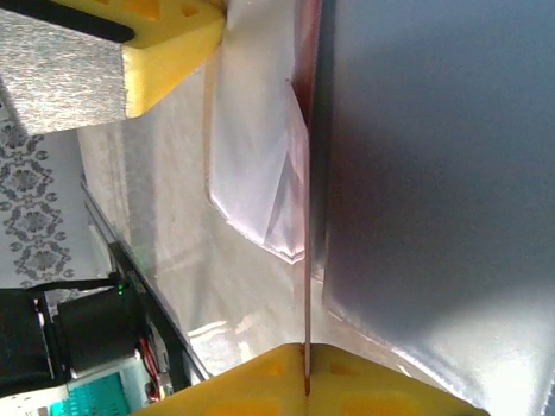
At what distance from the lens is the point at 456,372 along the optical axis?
0.086m

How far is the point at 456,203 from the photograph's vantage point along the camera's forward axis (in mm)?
76

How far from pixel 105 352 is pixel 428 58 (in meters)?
0.373

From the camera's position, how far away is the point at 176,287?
0.992ft

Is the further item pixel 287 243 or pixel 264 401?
pixel 287 243

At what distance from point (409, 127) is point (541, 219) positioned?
0.092 feet

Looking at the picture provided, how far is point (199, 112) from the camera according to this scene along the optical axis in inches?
7.71

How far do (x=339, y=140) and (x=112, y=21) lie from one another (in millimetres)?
63

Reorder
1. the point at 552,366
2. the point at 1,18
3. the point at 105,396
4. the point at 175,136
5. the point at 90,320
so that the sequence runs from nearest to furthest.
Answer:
the point at 552,366 → the point at 1,18 → the point at 175,136 → the point at 90,320 → the point at 105,396

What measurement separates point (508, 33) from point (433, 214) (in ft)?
0.107

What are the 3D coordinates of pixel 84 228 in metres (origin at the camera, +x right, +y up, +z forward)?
(-0.276, -0.029, 0.685)

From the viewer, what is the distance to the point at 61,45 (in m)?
0.110

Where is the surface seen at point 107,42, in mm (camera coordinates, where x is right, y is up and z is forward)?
(-40, 39, 111)

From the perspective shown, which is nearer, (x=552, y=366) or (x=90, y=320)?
(x=552, y=366)

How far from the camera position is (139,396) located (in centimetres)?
60.9

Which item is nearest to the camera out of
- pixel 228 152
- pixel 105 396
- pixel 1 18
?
pixel 1 18

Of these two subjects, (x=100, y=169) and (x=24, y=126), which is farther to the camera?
(x=100, y=169)

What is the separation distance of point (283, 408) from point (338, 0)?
0.246ft

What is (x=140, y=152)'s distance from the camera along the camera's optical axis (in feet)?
1.000

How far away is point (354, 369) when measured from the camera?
7.9 cm

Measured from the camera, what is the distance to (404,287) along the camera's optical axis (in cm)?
9.3

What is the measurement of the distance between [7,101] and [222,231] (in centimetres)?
9.7

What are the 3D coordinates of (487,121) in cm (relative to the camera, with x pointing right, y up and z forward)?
(3.1, 1.3, 6.7)
